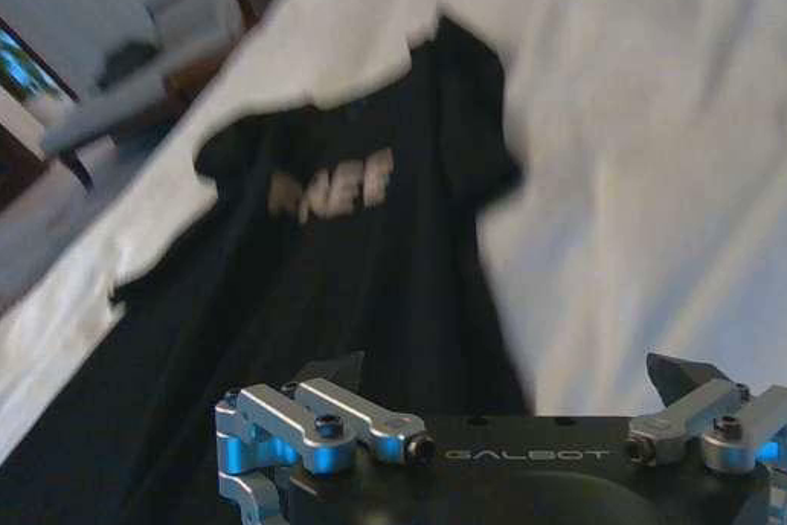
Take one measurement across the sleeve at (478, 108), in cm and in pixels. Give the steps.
Actual span ≈ 5.5 cm
Edges: (442, 115), (502, 104)
Span in pixels = √((502 − 442)² + (115 − 104)²) = 61 px
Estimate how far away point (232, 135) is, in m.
0.663
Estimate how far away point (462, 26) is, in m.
0.601
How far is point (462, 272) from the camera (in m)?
0.403
